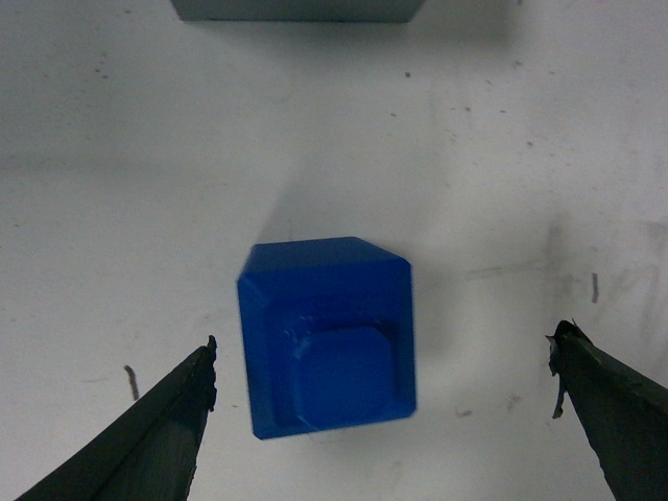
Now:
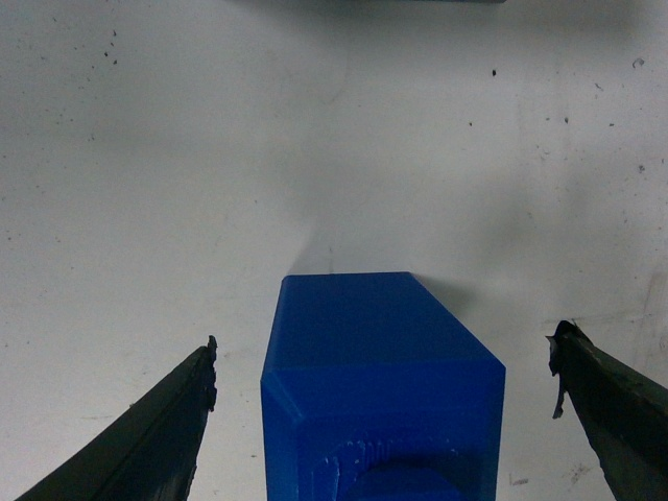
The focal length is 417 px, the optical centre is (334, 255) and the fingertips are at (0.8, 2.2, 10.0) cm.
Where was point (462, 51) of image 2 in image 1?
[382, 59]
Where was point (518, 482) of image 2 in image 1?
[463, 414]
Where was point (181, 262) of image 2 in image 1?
[164, 238]
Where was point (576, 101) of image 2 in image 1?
[474, 94]
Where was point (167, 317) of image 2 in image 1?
[155, 286]
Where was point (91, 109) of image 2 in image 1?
[86, 114]
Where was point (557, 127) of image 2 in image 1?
[461, 115]
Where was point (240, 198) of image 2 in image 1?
[212, 183]
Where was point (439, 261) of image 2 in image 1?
[378, 226]
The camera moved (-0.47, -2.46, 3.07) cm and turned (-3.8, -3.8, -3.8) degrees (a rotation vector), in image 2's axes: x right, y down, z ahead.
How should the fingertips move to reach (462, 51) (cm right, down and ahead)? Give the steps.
Same point in image 1: (382, 59)
Lens distortion: small
With the camera's turn undone = (382, 59) rotated by (3.8, 3.8, 3.8) degrees = (427, 26)
Disparity in x = 427 - 462 = -35 px
Pixels from centre = 427 - 334 = 93 px
Depth = (focal length * move right - pixels from centre * move ahead) / disparity = (417 * (-0.47) - 93 * 3.07) / (-35) = (-195.99 - 285.51) / (-35) = -481.5 / (-35) = 13.8 cm
Right of the camera = (x - centre x) * depth / focal length = (462 - 334) * 13.8 / 417 = 4.2 cm
Down from the camera = (y - centre y) * depth / focal length = (51 - 255) * 13.8 / 417 = -6.8 cm
From the fingertips = (right, down, depth) - fingertips = (4.2, -6.8, 13.8) - (0.8, 2.2, 10.0) = (3.4, -9.0, 3.8) cm
Is that point where the fingertips would close? no
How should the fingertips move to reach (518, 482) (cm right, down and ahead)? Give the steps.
Same point in image 1: (463, 414)
Lens distortion: small
With the camera's turn undone = (463, 414) rotated by (3.8, 3.8, 3.8) degrees = (480, 395)
Disparity in y = 395 - 482 = -87 px
Pixels from centre = 395 - 255 = 140 px
Depth = (focal length * move down - pixels from centre * move ahead) / disparity = (417 * (-2.46) - 140 * 3.07) / (-87) = (-1025.82 - 429.8) / (-87) = -1455.62 / (-87) = 16.7 cm
Right of the camera ≈ 7.5 cm
Down from the camera ≈ 9.2 cm
From the fingertips = (right, down, depth) - fingertips = (7.5, 9.2, 16.7) - (0.8, 2.2, 10.0) = (6.7, 7.0, 6.7) cm
Is that point where the fingertips would close? no
